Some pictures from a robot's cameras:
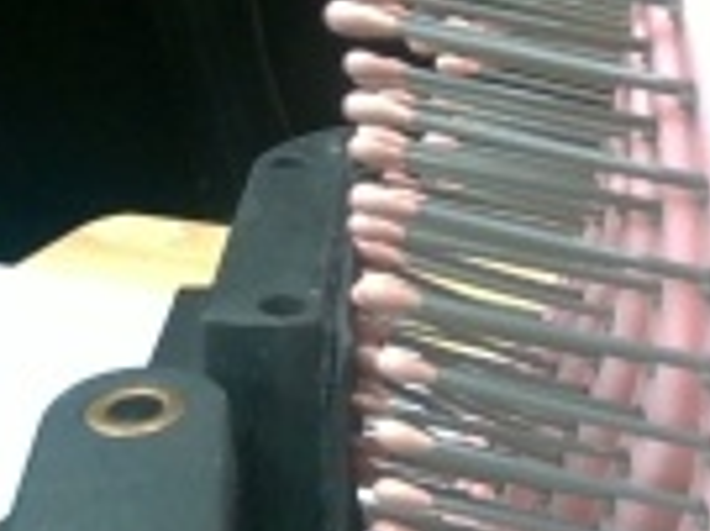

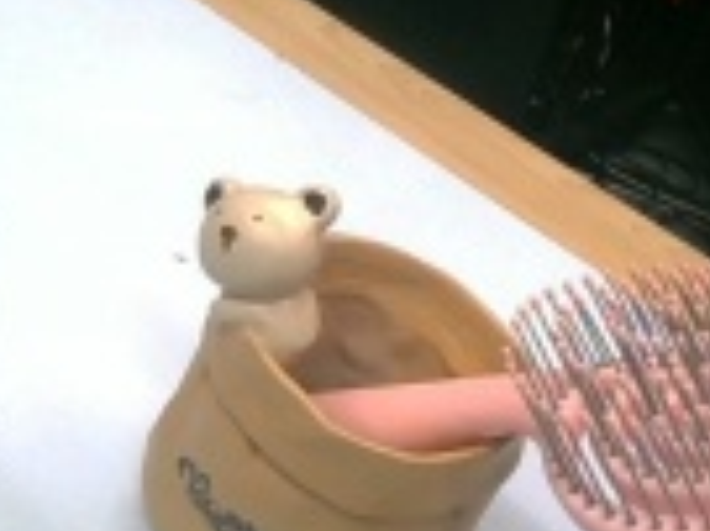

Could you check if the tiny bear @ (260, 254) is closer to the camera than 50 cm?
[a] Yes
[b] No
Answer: [a] Yes
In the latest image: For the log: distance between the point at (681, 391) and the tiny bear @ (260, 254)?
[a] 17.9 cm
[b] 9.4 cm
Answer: [b] 9.4 cm
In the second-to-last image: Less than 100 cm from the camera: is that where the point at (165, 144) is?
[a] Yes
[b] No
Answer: [b] No
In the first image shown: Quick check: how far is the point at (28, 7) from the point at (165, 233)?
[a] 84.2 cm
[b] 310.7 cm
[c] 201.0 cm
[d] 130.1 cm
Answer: [a] 84.2 cm
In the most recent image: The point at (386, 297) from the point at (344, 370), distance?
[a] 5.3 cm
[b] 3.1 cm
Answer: [b] 3.1 cm
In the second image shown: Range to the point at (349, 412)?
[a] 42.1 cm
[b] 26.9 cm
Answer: [b] 26.9 cm
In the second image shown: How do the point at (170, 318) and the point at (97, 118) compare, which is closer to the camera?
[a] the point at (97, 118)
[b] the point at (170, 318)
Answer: [b] the point at (170, 318)
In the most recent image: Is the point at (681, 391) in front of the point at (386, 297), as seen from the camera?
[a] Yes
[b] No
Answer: [a] Yes
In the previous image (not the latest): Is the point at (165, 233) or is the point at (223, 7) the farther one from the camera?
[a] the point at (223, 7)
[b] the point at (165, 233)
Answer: [a] the point at (223, 7)
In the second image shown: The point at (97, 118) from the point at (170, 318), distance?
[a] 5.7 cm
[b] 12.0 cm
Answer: [b] 12.0 cm
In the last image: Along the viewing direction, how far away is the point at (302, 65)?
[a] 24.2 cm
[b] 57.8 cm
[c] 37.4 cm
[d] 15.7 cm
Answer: [b] 57.8 cm
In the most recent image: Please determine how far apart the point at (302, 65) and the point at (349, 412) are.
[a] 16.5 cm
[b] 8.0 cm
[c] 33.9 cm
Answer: [c] 33.9 cm
